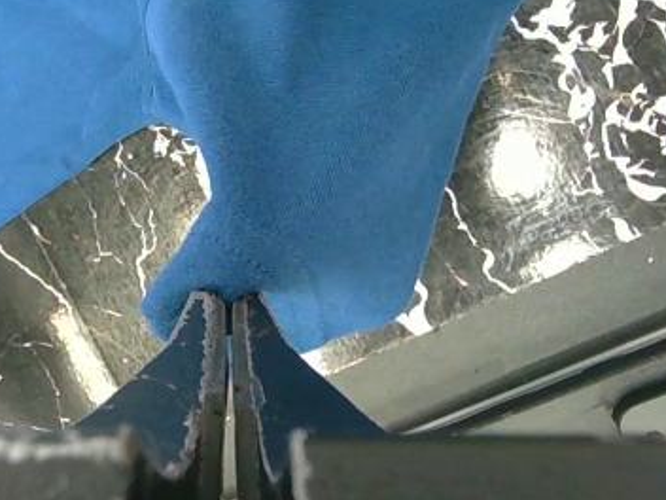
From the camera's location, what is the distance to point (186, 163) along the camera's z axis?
311mm

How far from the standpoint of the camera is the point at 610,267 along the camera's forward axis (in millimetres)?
307

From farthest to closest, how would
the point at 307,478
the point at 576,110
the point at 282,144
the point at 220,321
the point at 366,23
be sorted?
1. the point at 576,110
2. the point at 366,23
3. the point at 282,144
4. the point at 220,321
5. the point at 307,478

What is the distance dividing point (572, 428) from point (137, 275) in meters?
0.190

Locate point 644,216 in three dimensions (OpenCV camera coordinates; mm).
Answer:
(113, -13, 286)

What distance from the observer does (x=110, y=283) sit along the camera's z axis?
328 mm

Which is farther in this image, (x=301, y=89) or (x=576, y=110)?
(x=576, y=110)

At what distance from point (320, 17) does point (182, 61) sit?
1.76 inches

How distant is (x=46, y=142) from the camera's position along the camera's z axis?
0.315 meters

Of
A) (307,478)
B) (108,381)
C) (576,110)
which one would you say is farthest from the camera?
(108,381)

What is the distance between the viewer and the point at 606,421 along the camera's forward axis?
0.302 m

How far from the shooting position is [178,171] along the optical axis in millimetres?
312

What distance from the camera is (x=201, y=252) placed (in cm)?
15.1

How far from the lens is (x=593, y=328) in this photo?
314 millimetres

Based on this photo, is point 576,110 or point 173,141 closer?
point 576,110

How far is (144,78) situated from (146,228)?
6.5 centimetres

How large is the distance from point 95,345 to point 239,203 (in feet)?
0.671

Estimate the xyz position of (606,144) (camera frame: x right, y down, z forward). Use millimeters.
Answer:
(99, -39, 283)

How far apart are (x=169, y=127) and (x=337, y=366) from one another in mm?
123

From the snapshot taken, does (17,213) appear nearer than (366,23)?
No

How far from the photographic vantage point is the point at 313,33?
21.8cm

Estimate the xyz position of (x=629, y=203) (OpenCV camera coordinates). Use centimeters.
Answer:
(10.7, -1.7, 28.6)

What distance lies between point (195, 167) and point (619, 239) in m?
0.168
